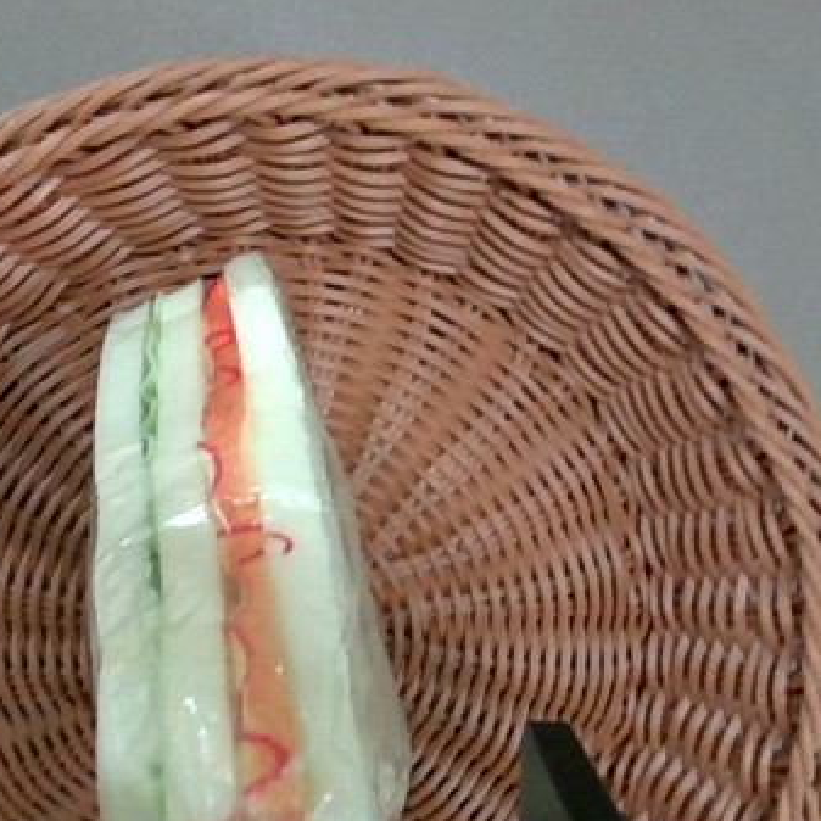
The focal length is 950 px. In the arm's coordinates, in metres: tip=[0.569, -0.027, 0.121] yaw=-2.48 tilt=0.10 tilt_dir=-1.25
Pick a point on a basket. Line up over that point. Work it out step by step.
Basket: pixel (605, 449)
Where the gripper would land: (250, 736)
Gap right in the image ~ 0.099 m
Gap up in the image ~ 0.039 m
Image right, in the arm's axes = (cos(yaw), sin(yaw)) = (cos(-2.48), sin(-2.48)) = (-0.789, -0.614)
Image up, in the arm's axes = (-sin(yaw), cos(yaw)) = (0.614, -0.789)
Move = gap right * image right + gap up * image up = 0.099 * (-0.789, -0.614) + 0.039 * (0.614, -0.789) = (-0.054, -0.092) m
New position = tip + move = (0.569, -0.027) + (-0.054, -0.092) = (0.515, -0.119) m
Distance to move = sqrt((-0.054)**2 + (-0.092)**2) = 0.107 m
Lined up to begin with (within 0.02 m)? 0.107 >= 0.02, so no
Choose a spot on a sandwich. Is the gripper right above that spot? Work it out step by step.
Sandwich: pixel (230, 641)
Where the gripper would land: (250, 736)
Gap right in the image ~ -0.004 m
Gap up in the image ~ 0.013 m
Image right, in the arm's axes = (cos(yaw), sin(yaw)) = (cos(-2.48), sin(-2.48)) = (-0.789, -0.614)
Image up, in the arm's axes = (-sin(yaw), cos(yaw)) = (0.614, -0.789)
Move = gap right * image right + gap up * image up = -0.004 * (-0.789, -0.614) + 0.013 * (0.614, -0.789) = (0.011, -0.008) m
New position = tip + move = (0.569, -0.027) + (0.011, -0.008) = (0.580, -0.035) m
Distance to move = sqrt(0.011**2 + (-0.008)**2) = 0.014 m
Lined up (within 0.02 m)? 0.014 < 0.02, so yes
